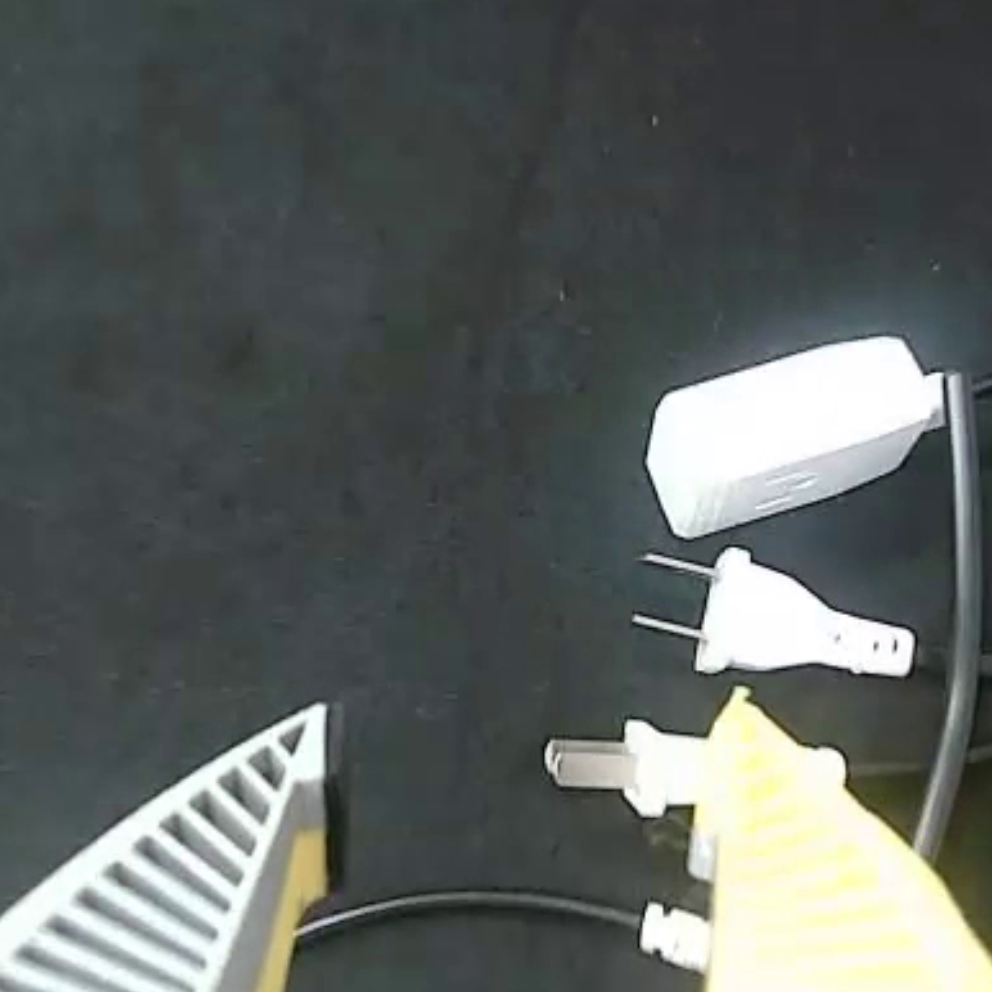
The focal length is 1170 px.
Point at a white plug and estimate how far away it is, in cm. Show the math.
Pixel: (767, 440)
Edge pixels: (652, 474), (942, 386)
Span in pixels = sqrt((942 - 652)**2 + (474 - 386)**2) = 303 px
True span ~ 5.6 cm
Distance from the camera = focal length * true span / span in pixels = 1170 * 5.6 / 303 = 21.6 cm
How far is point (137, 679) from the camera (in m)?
0.242
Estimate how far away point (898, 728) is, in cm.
22.2
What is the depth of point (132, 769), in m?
0.236
